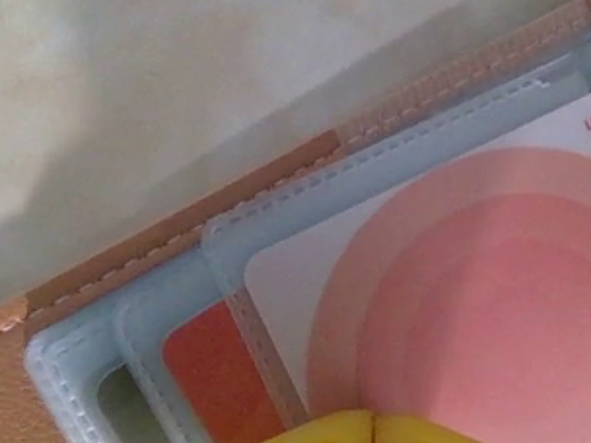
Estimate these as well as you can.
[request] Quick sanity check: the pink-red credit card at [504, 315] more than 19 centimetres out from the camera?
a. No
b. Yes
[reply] a
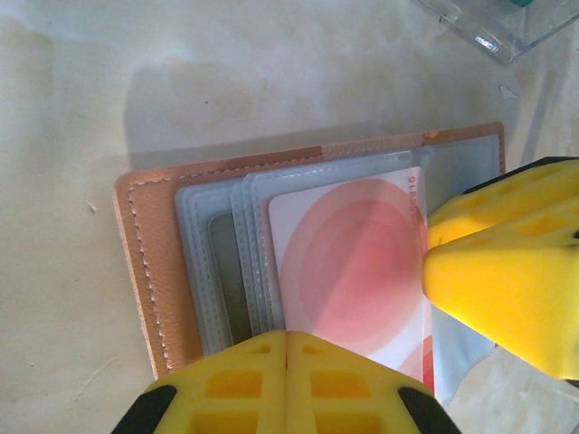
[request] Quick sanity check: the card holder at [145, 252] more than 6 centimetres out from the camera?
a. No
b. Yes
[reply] b
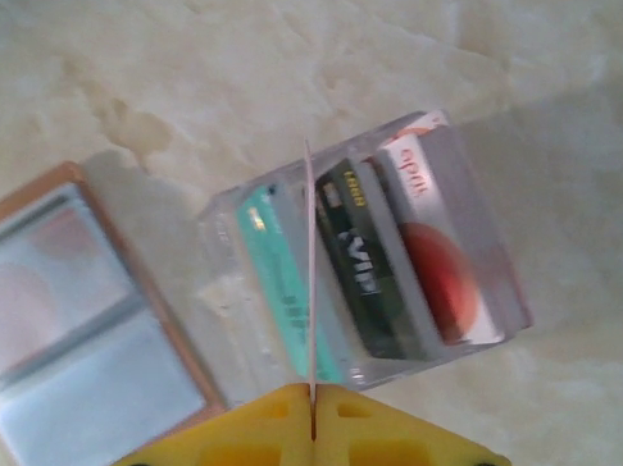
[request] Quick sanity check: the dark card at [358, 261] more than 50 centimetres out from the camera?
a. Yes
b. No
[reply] b
